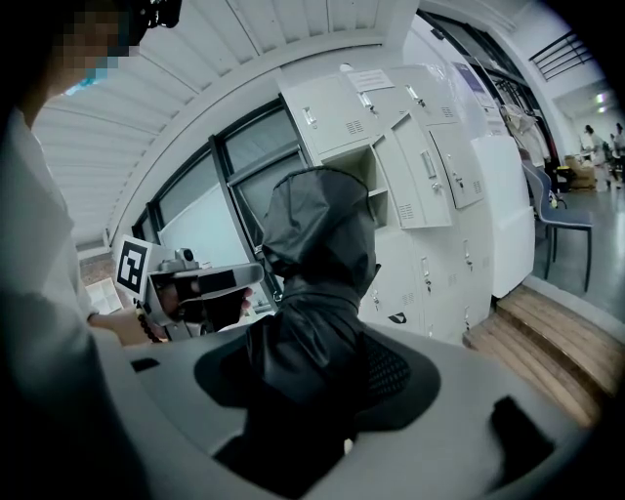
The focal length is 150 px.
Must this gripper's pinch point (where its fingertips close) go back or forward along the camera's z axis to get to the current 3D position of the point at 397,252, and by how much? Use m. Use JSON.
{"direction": "forward", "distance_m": 0.547}

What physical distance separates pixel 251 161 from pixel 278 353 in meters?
1.974

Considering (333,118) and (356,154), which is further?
(356,154)

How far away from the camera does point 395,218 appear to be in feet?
2.297

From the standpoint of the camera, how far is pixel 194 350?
0.167 ft

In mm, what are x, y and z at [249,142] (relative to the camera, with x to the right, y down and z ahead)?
(-780, -1308, 1494)

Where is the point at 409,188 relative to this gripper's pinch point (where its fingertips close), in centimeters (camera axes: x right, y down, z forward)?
(39.1, -29.3, 39.9)

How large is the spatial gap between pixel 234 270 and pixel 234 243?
1.657 m

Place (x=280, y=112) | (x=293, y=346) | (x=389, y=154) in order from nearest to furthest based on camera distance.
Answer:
(x=293, y=346)
(x=389, y=154)
(x=280, y=112)

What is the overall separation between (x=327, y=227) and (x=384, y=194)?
2.572ft

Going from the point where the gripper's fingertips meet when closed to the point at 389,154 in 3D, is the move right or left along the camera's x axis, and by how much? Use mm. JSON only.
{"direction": "right", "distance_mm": 327}

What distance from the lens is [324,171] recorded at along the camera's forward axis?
95 mm

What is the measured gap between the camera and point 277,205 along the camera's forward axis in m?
0.099

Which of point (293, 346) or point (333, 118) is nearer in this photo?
point (293, 346)

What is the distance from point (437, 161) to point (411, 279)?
55.2 centimetres

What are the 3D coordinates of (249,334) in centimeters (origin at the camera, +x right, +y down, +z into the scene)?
(-3.8, 5.1, 7.8)

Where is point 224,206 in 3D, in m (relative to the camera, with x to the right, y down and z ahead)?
(-1.044, -0.497, 1.543)

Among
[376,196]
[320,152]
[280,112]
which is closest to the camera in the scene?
[320,152]

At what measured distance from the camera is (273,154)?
1.301 meters

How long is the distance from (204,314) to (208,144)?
2.226 m

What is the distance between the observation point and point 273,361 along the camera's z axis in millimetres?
68

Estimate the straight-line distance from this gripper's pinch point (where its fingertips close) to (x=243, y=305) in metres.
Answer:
0.121

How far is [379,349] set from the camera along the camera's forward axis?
0.226 feet

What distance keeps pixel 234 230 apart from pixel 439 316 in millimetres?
1976

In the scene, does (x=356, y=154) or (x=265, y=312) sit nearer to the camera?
(x=356, y=154)

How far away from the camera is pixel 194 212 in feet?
5.366

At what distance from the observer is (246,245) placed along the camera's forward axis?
58.04 inches
